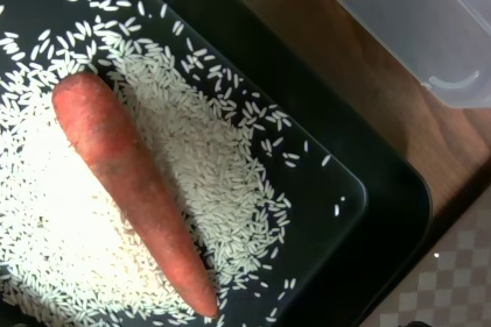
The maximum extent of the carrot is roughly 12.9 cm.
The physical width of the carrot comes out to 2.3 cm.
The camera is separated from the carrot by 15.7 cm.
